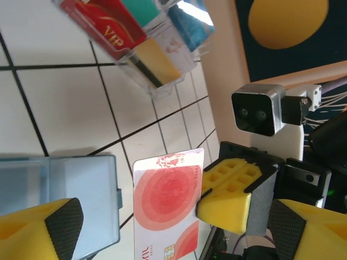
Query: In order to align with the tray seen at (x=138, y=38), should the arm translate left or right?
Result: left
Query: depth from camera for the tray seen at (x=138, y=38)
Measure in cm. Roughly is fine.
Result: 28 cm
